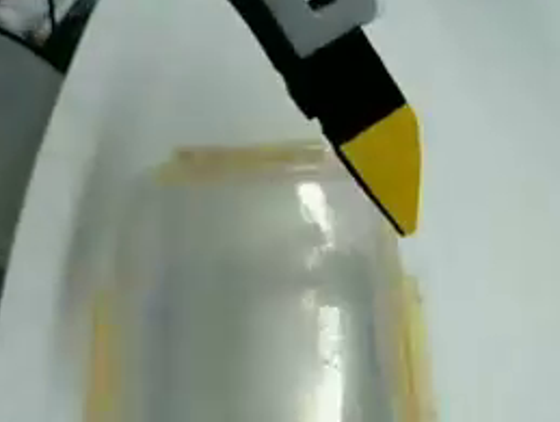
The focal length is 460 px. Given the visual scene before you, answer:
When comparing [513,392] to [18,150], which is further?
[18,150]

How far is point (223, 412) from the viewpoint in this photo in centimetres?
20.3

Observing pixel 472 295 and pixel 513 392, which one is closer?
pixel 513 392

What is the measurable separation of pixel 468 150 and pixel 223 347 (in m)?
0.19

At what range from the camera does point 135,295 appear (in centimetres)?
23.6

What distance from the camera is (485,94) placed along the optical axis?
0.30 meters

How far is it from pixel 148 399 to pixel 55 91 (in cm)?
26.1

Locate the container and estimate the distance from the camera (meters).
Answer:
[249, 394], 0.207 meters

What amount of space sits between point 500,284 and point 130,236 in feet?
0.69

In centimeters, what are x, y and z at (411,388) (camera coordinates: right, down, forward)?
(6.5, 8.5, 20.3)

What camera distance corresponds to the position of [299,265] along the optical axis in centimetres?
24.0

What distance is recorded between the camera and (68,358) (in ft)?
0.72

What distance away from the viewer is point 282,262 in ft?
0.79

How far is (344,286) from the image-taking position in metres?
0.23

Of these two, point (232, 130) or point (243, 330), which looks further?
point (232, 130)

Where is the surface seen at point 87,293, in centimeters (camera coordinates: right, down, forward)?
(-10.8, 4.5, 23.8)

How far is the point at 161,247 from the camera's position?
0.25 meters

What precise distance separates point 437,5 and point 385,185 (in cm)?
31.3
